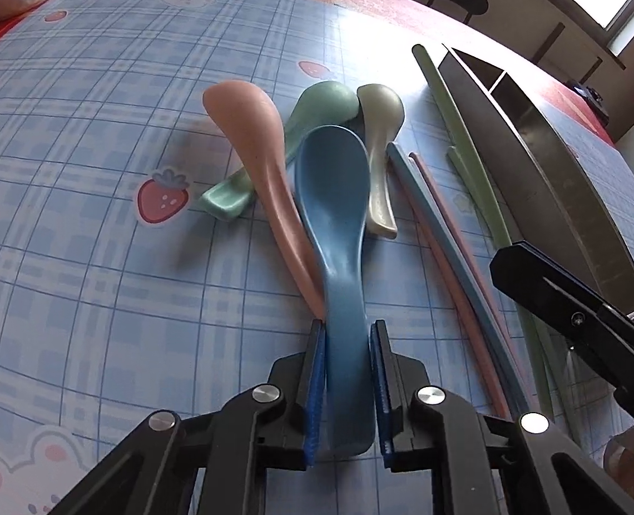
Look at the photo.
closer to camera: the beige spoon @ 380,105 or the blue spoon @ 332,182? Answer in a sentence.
Of the beige spoon @ 380,105 and the blue spoon @ 332,182, the one in front from the camera's view is the blue spoon.
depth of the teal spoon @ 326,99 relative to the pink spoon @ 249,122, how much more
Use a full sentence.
The distance from the camera to the teal spoon @ 326,99 minus the distance to the pink spoon @ 249,122 comes out to 4.0 cm.
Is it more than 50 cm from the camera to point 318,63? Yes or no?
No
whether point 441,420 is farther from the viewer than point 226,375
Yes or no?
No
